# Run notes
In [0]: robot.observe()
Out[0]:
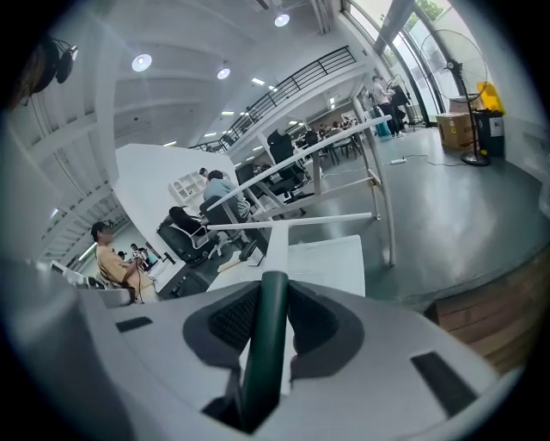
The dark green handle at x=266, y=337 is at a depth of 0.07 meters.
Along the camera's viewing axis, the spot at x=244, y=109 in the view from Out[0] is 4.86 meters out.
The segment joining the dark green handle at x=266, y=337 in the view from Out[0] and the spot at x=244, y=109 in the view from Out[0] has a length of 7.13 meters.
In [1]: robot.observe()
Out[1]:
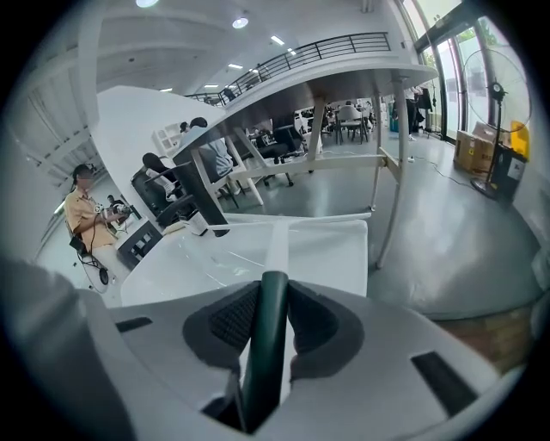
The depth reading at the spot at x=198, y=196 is 0.24 meters.
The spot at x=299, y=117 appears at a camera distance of 3.32 meters.
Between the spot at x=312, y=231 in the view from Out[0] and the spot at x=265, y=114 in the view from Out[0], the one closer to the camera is the spot at x=312, y=231 in the view from Out[0].
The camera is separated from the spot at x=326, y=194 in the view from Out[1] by 1.09 meters.
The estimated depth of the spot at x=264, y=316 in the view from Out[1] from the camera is 0.09 meters.
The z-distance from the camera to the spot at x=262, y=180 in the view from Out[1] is 1.84 meters.
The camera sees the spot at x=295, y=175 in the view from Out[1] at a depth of 1.62 meters.
